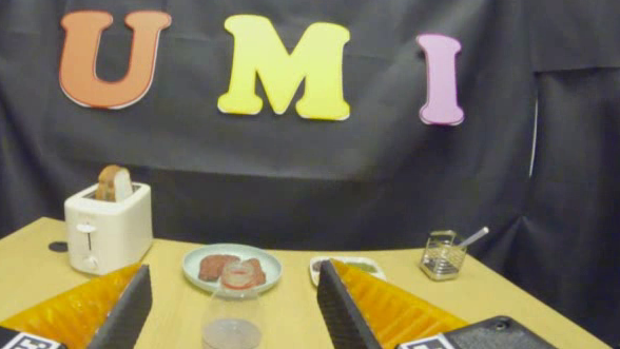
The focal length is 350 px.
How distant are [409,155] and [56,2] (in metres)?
1.149

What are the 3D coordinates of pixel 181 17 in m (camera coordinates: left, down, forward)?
(0.319, -0.468, 0.763)

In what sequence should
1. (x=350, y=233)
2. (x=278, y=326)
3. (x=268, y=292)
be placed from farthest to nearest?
(x=350, y=233) → (x=268, y=292) → (x=278, y=326)

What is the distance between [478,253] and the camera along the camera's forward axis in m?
1.104

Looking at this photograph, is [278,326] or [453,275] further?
[453,275]

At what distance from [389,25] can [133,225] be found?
0.906 m

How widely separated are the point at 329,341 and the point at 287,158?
538 millimetres

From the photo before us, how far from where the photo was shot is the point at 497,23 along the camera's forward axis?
39.00 inches

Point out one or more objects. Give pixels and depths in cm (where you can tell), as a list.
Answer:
- white toaster (108, 228): 51.6 cm
- clear plastic bottle (231, 342)
- small glass jar (443, 255)

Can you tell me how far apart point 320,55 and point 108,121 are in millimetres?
594

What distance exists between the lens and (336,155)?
917 mm

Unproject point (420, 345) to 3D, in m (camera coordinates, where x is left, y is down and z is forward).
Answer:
(-0.034, 0.056, 0.084)

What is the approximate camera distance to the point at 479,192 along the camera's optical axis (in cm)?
106.0

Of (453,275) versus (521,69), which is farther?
(521,69)

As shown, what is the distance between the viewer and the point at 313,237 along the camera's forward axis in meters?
0.943

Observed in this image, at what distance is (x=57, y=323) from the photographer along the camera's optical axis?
0.259 feet

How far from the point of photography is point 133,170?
0.782 meters

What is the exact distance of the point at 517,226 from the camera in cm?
111.8
